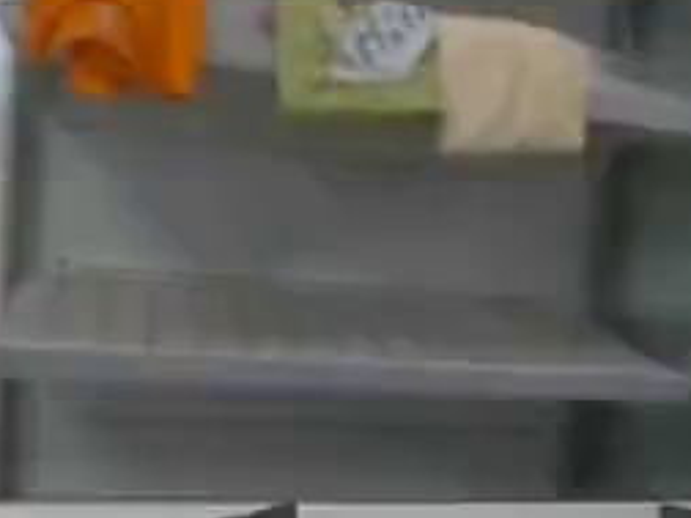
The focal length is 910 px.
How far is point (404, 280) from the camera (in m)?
1.50
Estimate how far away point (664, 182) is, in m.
1.51
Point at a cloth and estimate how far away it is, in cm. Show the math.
Location: (116, 1)
Edge pixels: (25, 21), (203, 28)
Span in the image = √((203 - 25)² + (28 - 21)²) = 178 px
Real span ≈ 17.9 cm
Distance from the camera = focal length · real span / span in the image = 910 · 17.9 / 178 = 91.5 cm
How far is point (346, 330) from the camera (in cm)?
123.6
